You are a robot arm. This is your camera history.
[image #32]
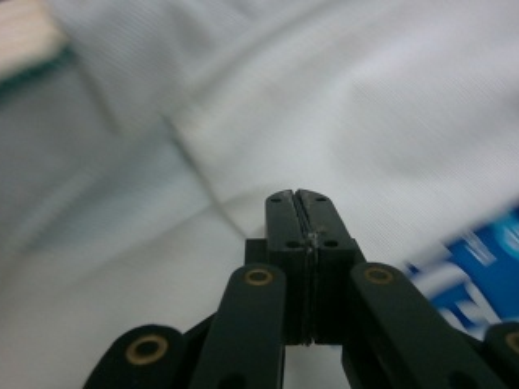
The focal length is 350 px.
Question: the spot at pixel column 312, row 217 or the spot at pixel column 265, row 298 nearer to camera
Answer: The spot at pixel column 265, row 298.

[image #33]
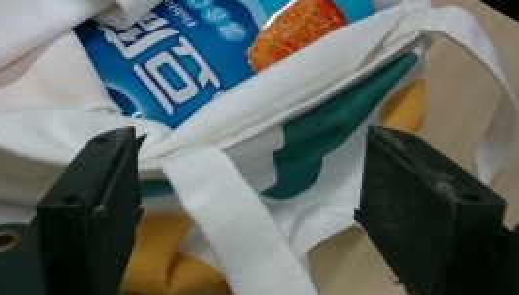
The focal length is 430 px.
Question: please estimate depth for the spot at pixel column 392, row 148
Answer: About 3.7 in.

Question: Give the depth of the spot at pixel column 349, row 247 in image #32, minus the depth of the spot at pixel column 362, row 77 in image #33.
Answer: -5.8 in.

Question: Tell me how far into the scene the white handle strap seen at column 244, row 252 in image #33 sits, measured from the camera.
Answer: About 5.2 in.

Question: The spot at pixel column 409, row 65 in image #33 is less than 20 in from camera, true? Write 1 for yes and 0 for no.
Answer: 1

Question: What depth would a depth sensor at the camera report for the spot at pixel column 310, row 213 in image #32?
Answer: About 3.9 in.

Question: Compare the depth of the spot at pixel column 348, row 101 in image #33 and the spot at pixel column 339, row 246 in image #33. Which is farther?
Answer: The spot at pixel column 339, row 246 in image #33.

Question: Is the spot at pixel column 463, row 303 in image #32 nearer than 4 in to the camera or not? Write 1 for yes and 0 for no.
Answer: 0

